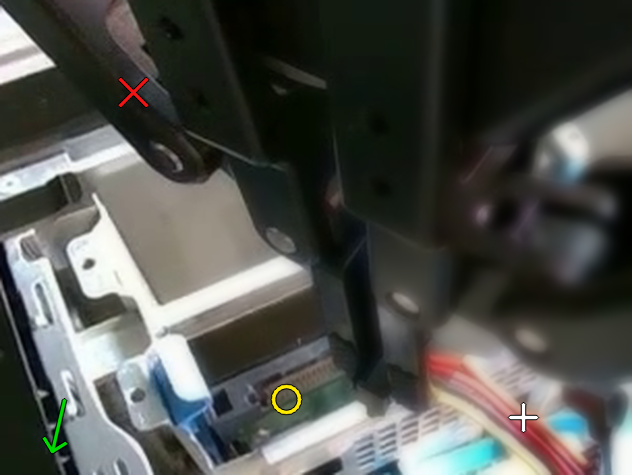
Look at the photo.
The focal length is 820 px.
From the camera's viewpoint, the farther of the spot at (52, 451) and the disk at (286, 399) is the disk at (286, 399).
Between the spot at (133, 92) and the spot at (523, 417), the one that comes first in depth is the spot at (133, 92).
